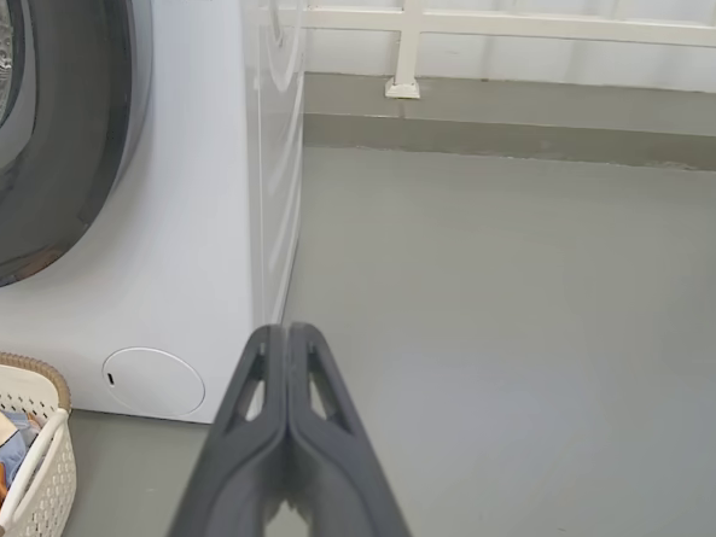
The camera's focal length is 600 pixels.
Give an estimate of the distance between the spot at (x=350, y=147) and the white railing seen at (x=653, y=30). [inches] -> 22.9in
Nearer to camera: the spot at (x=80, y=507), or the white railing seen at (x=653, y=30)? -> the spot at (x=80, y=507)
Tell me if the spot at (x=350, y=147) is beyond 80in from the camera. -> nope
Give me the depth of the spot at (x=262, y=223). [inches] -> 19.4in
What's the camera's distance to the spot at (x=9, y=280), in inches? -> 17.0in
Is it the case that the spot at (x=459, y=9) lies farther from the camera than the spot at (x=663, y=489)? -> yep
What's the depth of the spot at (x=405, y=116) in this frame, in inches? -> 44.5in
